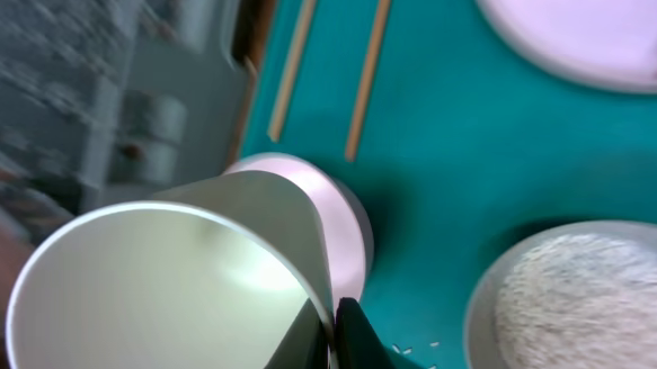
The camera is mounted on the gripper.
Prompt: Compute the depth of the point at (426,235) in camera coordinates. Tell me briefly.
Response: The point at (426,235) has a depth from the camera of 22.4cm.

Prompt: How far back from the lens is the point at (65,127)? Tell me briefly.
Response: Looking through the camera, the point at (65,127) is about 31.1cm away.

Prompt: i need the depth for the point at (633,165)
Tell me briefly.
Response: Seen from the camera, the point at (633,165) lies at a depth of 17.8cm.

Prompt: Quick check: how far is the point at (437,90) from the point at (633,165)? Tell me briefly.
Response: Measured in 3D, the distance from the point at (437,90) to the point at (633,165) is 10.5cm.

